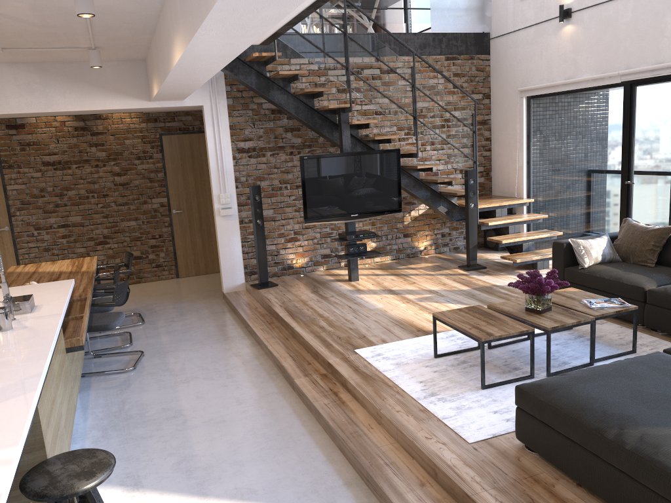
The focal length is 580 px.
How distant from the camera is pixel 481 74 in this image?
26.1ft

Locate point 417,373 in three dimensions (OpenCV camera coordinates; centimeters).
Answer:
(57, 80, 408)

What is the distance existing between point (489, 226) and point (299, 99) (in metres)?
2.75

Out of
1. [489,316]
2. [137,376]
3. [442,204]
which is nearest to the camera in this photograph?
[489,316]

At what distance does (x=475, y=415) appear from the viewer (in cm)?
342

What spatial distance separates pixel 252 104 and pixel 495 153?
346 centimetres

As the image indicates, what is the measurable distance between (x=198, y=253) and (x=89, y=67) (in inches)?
127

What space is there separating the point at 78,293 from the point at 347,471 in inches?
113

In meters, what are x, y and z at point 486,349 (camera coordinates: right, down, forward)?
(1.16, 0.68, 4.45)

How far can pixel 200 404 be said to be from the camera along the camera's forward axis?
432cm

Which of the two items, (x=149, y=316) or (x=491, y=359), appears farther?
(x=149, y=316)

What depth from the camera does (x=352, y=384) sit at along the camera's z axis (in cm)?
399

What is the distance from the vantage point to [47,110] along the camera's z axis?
6196 millimetres

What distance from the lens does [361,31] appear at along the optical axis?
6268 mm

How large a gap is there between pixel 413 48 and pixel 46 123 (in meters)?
4.95

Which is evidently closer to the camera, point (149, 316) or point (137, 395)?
point (137, 395)

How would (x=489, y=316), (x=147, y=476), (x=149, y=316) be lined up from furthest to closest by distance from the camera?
(x=149, y=316) → (x=489, y=316) → (x=147, y=476)

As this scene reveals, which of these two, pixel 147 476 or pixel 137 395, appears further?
pixel 137 395

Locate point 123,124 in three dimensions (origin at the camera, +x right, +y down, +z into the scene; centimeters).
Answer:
(-295, -189, 809)

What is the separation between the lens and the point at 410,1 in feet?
24.7

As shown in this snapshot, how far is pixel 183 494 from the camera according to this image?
320 centimetres

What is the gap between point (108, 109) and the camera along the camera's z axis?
6.44 m

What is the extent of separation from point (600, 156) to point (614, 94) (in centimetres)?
68
